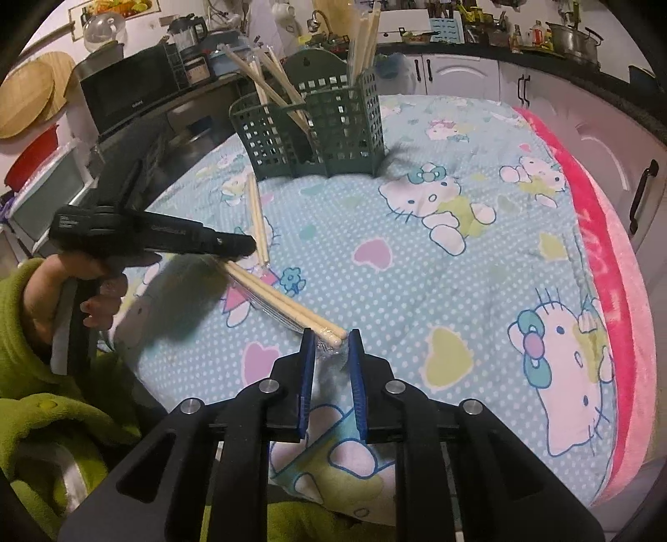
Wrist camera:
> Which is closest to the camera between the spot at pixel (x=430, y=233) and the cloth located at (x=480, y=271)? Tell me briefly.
Pretty sure it's the cloth located at (x=480, y=271).
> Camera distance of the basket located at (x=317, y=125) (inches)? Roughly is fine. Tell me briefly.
10 inches, roughly.
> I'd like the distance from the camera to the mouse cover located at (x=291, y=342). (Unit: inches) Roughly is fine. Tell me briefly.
I'd need a view that shows the mouse cover, and this one doesn't.
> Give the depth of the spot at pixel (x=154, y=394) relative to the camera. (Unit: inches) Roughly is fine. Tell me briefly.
The camera is 6 inches from the spot at pixel (x=154, y=394).
